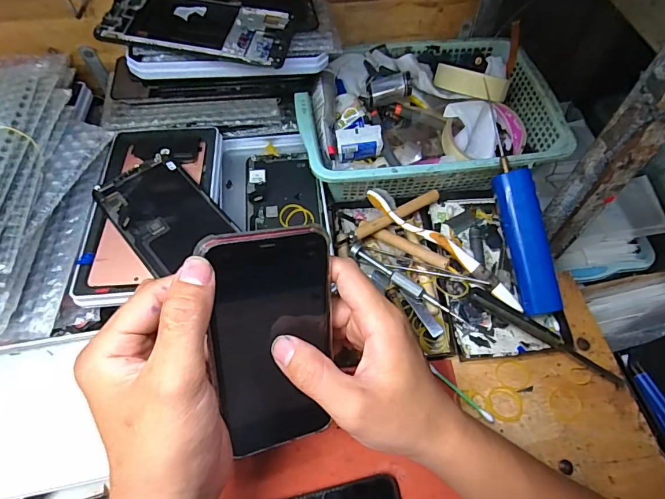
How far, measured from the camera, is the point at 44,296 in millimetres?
322

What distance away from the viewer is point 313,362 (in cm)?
23.7

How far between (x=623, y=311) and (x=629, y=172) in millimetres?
244

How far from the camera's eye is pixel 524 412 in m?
0.33

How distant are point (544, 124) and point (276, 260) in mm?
346

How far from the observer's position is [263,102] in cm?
43.4

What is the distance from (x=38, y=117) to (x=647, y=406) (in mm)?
549

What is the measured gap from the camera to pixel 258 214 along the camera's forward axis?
400mm

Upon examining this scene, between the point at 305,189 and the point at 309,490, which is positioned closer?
the point at 309,490

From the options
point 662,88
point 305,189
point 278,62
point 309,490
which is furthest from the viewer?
point 305,189

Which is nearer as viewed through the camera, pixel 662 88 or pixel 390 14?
pixel 662 88

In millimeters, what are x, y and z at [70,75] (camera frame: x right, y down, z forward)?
(-257, -172, 425)

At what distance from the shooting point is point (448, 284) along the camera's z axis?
1.267ft

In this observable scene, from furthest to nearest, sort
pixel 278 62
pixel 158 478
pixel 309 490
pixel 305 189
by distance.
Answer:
pixel 305 189 > pixel 278 62 > pixel 309 490 > pixel 158 478

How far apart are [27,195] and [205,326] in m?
0.20

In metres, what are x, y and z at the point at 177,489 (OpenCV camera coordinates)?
(-0.072, 0.112, 0.197)

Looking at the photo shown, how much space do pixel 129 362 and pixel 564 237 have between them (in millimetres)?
362

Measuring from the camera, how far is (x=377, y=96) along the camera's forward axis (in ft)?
1.43

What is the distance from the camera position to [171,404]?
193 mm

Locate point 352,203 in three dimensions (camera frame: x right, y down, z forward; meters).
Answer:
(0.022, -0.050, 0.441)

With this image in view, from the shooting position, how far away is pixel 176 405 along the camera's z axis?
0.19 meters

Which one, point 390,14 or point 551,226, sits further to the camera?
point 390,14

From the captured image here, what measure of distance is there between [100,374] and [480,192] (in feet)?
1.23
